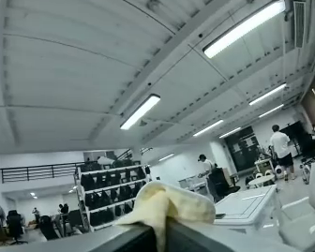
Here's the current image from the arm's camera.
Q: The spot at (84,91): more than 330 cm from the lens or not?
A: No.
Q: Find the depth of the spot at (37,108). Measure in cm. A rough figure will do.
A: Around 207 cm.
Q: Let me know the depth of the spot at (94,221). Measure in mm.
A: Around 2419 mm.
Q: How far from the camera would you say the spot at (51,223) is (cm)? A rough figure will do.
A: Around 203 cm.
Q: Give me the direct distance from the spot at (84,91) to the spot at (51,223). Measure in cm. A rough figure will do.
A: Around 266 cm.
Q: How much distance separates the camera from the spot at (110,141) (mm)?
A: Around 4230 mm.
